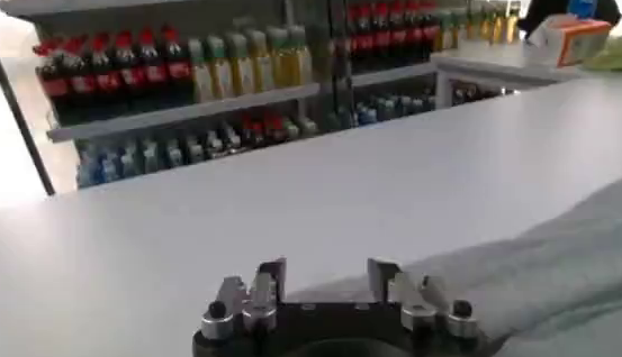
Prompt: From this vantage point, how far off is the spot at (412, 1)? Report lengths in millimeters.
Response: 1519 millimeters

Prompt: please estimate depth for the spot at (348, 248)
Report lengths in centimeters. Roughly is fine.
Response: 33 centimeters

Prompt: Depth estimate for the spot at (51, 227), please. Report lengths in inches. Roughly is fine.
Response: 16 inches

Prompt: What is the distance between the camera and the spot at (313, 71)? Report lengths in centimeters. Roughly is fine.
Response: 136 centimeters

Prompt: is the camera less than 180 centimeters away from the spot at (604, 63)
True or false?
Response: True

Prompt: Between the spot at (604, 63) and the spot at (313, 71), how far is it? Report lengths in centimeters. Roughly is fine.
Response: 85 centimeters

